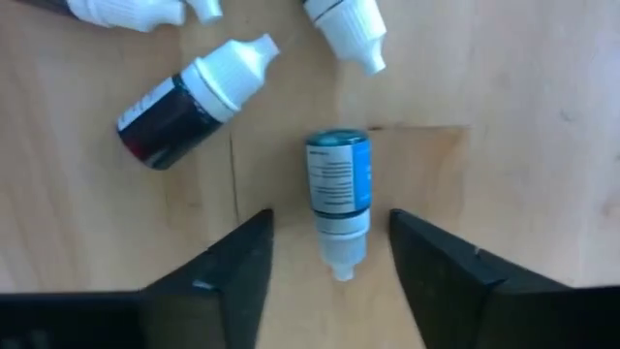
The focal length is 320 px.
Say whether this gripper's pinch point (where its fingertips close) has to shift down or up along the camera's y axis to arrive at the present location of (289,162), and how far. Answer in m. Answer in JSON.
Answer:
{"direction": "up", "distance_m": 0.022}

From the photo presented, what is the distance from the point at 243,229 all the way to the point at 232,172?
0.072ft

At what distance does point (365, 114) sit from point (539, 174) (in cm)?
6.5

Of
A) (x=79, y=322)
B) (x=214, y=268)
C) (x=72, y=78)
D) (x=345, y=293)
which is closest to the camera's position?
(x=79, y=322)

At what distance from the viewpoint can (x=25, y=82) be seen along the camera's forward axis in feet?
0.299

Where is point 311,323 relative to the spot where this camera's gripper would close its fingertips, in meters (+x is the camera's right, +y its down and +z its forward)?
(-0.010, 0.038, 0.008)

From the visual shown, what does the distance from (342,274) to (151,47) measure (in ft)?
0.294

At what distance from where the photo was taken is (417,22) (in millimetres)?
92

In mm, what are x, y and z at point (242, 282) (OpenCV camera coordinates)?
(-14, 24, 68)

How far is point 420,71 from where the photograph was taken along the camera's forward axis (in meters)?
0.096

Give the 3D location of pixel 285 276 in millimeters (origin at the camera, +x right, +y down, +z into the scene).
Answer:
(-9, 37, 112)

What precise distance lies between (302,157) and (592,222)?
0.353 ft

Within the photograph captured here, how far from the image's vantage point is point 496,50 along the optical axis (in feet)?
0.314

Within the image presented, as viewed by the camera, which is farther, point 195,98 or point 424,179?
point 424,179

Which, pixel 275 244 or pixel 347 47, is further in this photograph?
pixel 275 244

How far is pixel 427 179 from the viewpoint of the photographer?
0.105m

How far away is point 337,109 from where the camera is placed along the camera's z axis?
98 millimetres

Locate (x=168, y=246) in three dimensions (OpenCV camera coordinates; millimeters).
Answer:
(-48, 25, 107)

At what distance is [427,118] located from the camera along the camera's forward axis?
10.0cm

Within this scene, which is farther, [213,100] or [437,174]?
[437,174]

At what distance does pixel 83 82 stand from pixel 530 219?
0.501 feet

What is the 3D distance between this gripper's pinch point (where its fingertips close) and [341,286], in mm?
23

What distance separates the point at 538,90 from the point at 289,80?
0.260 feet

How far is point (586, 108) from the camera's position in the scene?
0.102 m

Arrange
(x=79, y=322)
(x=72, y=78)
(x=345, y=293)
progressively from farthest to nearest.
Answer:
(x=345, y=293) > (x=72, y=78) > (x=79, y=322)

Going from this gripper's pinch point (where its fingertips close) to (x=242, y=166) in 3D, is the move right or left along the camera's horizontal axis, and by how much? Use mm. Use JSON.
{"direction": "left", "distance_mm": 32}

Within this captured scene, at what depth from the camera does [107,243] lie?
10.5cm
